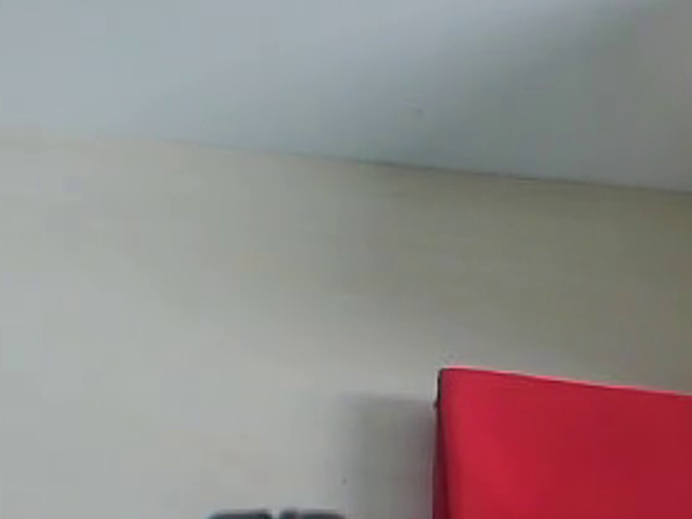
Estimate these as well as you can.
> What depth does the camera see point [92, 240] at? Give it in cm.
59.7 centimetres
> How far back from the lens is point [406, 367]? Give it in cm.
51.7 centimetres
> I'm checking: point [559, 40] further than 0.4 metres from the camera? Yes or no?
yes
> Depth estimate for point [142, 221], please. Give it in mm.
620 millimetres
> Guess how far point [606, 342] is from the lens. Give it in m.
0.548 metres
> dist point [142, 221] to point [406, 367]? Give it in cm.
17.9 centimetres
